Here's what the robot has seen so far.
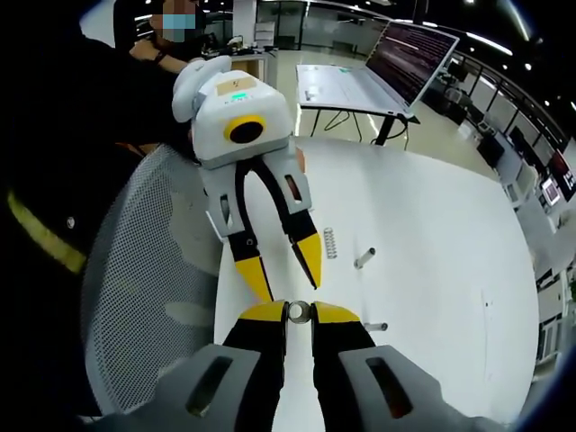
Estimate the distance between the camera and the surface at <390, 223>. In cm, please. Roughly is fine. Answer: The z-distance from the camera to the surface at <390, 223> is 35cm.
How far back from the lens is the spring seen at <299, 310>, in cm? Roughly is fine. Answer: The camera's distance to the spring seen at <299, 310> comes out to 12cm.
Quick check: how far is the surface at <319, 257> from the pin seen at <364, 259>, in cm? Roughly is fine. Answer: The pin seen at <364, 259> lies at a distance from the surface at <319, 257> of about 14cm.
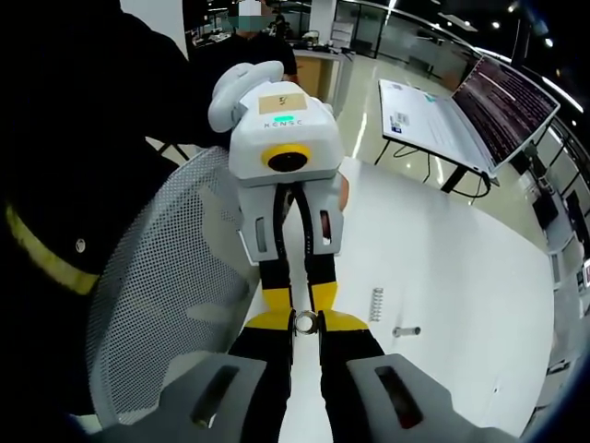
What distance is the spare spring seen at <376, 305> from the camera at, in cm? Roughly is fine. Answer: The range from the camera to the spare spring seen at <376, 305> is 26cm.
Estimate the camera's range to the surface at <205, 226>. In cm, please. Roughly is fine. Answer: The camera is separated from the surface at <205, 226> by 21cm.
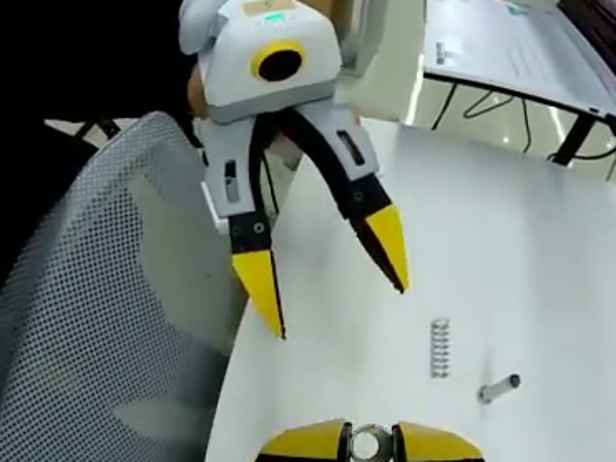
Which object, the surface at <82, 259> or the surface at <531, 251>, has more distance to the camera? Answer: Depth comparison of the surface at <82, 259> and the surface at <531, 251>: the farther is the surface at <531, 251>.
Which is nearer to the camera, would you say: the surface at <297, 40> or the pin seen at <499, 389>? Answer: The nearer to the camera, of the surface at <297, 40> and the pin seen at <499, 389>, is the surface at <297, 40>.
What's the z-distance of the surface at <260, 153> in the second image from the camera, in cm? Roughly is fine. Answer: The camera is separated from the surface at <260, 153> in the second image by 10cm.
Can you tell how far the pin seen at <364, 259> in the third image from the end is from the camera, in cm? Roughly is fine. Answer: The range from the camera to the pin seen at <364, 259> in the third image from the end is 27cm.
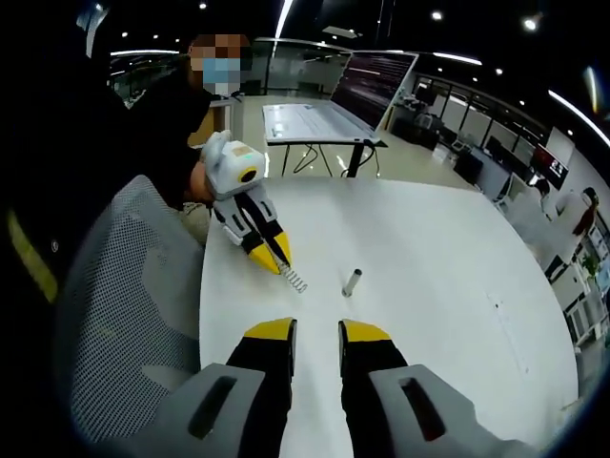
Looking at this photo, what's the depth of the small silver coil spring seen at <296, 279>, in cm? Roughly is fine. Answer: The estimated depth of the small silver coil spring seen at <296, 279> from the camera is 27cm.
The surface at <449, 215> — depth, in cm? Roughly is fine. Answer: The camera's distance to the surface at <449, 215> comes out to 53cm.
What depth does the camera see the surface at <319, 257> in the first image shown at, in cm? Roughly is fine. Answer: The photo places the surface at <319, 257> in the first image shown at a depth of 16cm.
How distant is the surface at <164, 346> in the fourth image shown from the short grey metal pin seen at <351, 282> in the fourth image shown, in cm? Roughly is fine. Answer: The surface at <164, 346> in the fourth image shown lies at a distance from the short grey metal pin seen at <351, 282> in the fourth image shown of about 28cm.
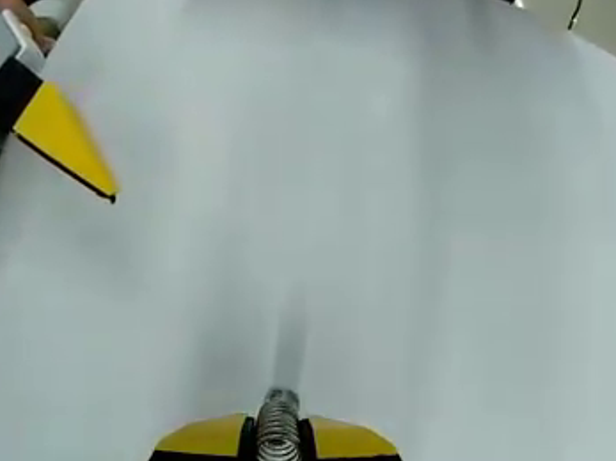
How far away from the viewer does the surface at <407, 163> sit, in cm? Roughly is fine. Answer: The surface at <407, 163> sits 21cm from the camera.
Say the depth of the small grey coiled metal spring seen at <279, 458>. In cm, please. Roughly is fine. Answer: The small grey coiled metal spring seen at <279, 458> has a depth from the camera of 9cm.
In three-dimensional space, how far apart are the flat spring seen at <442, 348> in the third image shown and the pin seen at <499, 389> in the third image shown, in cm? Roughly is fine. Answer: The real-world distance between the flat spring seen at <442, 348> in the third image shown and the pin seen at <499, 389> in the third image shown is approximately 7cm.
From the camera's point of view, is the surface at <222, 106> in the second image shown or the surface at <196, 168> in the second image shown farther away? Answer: Given the surface at <196, 168> in the second image shown and the surface at <222, 106> in the second image shown, the farther one from the lens is the surface at <196, 168> in the second image shown.
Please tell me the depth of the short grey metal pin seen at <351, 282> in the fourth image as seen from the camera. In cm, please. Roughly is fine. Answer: The short grey metal pin seen at <351, 282> in the fourth image sits 28cm from the camera.
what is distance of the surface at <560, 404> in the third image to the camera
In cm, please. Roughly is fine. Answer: The depth of the surface at <560, 404> in the third image is 23cm.
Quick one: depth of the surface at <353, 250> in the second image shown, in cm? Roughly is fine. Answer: The z-distance from the camera to the surface at <353, 250> in the second image shown is 31cm.
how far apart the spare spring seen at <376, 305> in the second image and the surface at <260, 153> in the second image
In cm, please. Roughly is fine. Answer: The estimated distance from the surface at <260, 153> in the second image to the spare spring seen at <376, 305> in the second image is 27cm.
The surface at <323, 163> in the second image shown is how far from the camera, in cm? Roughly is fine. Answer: The distance between the lens and the surface at <323, 163> in the second image shown is 12cm.
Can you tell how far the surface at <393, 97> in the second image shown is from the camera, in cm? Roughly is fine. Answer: The distance between the lens and the surface at <393, 97> in the second image shown is 36cm.
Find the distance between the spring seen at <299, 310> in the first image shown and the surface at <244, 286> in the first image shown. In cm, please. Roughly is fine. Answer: From the spring seen at <299, 310> in the first image shown to the surface at <244, 286> in the first image shown it is 17cm.
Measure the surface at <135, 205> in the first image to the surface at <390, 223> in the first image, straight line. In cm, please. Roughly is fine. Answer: distance from the surface at <135, 205> in the first image to the surface at <390, 223> in the first image is roughly 42cm
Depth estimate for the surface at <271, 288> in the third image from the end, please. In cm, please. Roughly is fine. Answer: From where the picture was taken, the surface at <271, 288> in the third image from the end is about 18cm away.
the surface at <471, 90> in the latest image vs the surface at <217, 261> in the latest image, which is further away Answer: Of the surface at <471, 90> in the latest image and the surface at <217, 261> in the latest image, the camera is farther from the surface at <471, 90> in the latest image.
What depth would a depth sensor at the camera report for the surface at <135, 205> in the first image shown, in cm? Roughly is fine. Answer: Seen from the camera, the surface at <135, 205> in the first image shown lies at a depth of 17cm.
